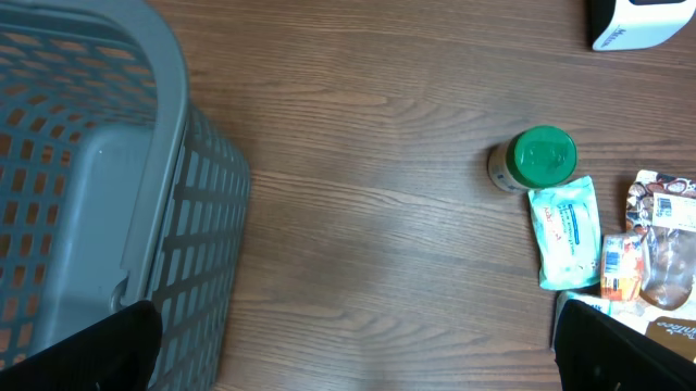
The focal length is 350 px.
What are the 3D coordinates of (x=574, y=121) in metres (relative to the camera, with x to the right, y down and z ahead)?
(0.292, -0.098, 0.454)

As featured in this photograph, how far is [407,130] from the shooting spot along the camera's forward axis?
18.31 inches

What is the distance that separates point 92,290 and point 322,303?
0.302m

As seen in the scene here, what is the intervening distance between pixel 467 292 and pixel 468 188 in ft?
0.435

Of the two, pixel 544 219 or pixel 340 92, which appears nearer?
pixel 544 219

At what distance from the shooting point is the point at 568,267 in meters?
0.421

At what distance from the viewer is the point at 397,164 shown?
18.20 inches

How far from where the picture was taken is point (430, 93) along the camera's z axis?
18.38 inches

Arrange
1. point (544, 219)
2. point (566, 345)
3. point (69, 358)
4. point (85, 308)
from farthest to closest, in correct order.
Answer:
1. point (85, 308)
2. point (544, 219)
3. point (566, 345)
4. point (69, 358)

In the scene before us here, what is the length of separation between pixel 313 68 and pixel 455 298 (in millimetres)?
354

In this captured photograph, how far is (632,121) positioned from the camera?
45.0 cm

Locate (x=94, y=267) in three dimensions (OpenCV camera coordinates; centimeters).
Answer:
(-33.6, 9.4, 46.0)

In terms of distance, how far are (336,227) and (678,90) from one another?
47.3cm

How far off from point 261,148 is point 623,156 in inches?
18.49

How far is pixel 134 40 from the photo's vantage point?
202 mm

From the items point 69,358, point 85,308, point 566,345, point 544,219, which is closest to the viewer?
point 69,358

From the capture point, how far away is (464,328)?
0.442 metres

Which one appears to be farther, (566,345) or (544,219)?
(544,219)

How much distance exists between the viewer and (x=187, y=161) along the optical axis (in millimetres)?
246

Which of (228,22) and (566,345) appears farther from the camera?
(228,22)

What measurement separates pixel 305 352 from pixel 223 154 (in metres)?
0.276

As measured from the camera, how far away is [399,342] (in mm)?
446

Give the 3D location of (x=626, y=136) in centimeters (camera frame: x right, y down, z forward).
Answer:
(35.7, -7.8, 44.9)
